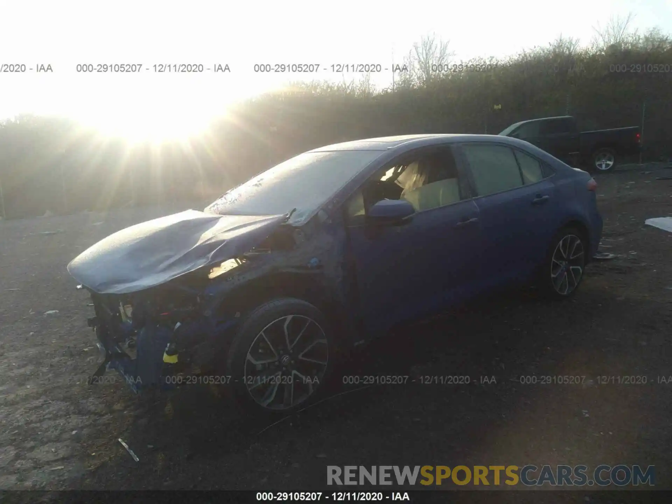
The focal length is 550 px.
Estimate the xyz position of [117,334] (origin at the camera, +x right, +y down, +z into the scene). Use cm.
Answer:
(-139, 52, 352)

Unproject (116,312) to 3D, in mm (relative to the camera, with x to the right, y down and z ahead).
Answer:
(-1413, 387, 3570)

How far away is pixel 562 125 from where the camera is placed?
1769 centimetres

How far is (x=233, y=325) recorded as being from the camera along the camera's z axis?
3.32m

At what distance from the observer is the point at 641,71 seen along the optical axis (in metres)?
24.6

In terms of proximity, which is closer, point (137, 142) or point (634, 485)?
point (634, 485)

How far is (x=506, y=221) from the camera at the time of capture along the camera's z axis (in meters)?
4.63

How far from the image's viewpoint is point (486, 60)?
26469mm

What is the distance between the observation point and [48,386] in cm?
414

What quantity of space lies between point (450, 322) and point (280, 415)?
2.12 m

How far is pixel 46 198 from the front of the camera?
17.3 metres

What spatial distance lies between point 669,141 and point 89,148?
70.9 feet

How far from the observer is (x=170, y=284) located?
331cm

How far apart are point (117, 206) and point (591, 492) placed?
17.2 metres

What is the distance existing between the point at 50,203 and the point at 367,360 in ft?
52.5

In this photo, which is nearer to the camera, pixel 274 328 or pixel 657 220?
pixel 274 328

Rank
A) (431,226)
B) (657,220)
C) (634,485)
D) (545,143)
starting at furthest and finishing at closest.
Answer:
(545,143)
(657,220)
(431,226)
(634,485)

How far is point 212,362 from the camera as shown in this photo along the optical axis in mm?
3305

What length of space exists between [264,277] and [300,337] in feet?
1.52

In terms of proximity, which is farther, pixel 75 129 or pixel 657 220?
pixel 75 129

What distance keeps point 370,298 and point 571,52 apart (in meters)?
28.0

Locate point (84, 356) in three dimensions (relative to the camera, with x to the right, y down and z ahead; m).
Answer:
(-2.12, 0.88, 4.68)

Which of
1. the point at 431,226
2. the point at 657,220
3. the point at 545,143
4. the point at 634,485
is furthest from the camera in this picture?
the point at 545,143
